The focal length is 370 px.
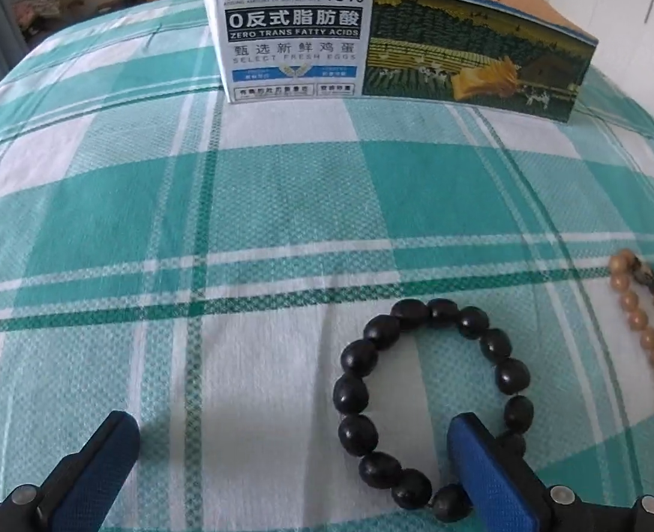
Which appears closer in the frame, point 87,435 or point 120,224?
point 87,435

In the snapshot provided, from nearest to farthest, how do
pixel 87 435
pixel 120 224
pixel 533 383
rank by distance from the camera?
1. pixel 87 435
2. pixel 533 383
3. pixel 120 224

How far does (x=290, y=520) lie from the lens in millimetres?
90

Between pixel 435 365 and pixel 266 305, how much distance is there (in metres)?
0.065

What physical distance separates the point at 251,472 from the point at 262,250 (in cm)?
8.5

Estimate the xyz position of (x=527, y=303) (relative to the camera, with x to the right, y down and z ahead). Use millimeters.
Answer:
(87, 14, 143)

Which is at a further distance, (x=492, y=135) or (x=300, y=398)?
(x=492, y=135)

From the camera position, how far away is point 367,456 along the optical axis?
10.1 cm

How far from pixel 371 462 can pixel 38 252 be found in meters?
0.173

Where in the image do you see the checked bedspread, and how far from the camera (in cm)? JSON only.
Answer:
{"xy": [174, 273], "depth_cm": 13.9}

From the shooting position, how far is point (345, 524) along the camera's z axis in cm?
9.1

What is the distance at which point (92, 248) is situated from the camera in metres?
0.143

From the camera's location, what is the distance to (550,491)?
0.207ft

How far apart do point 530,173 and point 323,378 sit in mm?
179

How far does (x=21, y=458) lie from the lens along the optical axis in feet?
0.282

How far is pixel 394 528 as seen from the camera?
3.56 inches

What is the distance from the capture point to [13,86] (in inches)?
10.86

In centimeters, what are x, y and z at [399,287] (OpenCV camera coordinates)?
(2.8, 0.8, 14.3)
